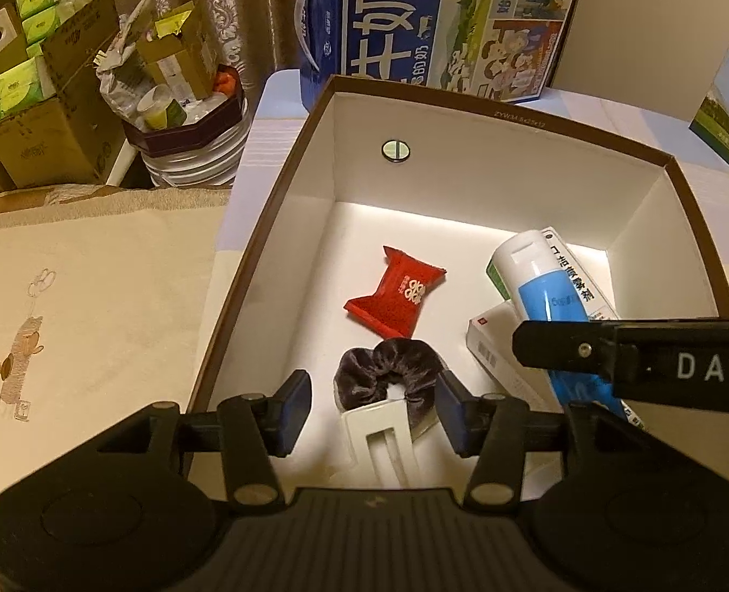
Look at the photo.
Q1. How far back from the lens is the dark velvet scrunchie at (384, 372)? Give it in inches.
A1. ~8.3 inches.

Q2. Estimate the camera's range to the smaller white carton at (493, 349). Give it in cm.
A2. ~22.7 centimetres.

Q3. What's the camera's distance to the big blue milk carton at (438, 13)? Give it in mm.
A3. ~269 millimetres.

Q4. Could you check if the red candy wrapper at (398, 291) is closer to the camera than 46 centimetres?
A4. Yes.

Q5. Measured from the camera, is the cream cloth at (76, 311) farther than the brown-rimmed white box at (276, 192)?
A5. Yes.

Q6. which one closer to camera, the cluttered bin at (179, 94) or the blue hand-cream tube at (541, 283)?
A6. The blue hand-cream tube.

